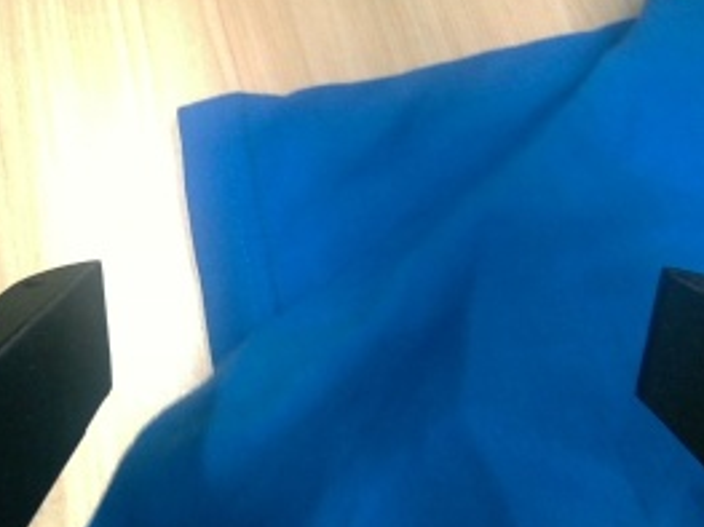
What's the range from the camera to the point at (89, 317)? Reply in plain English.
The point at (89, 317) lies at roughly 84 mm from the camera.
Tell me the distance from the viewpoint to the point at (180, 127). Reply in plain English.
The camera is separated from the point at (180, 127) by 161 mm.
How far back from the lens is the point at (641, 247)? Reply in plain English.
Looking through the camera, the point at (641, 247) is about 142 mm away.
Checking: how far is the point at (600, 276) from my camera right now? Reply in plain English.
The distance between the camera and the point at (600, 276) comes out to 143 mm.
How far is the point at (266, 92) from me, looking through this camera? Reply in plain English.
Measured from the camera, the point at (266, 92) is 167 mm away.
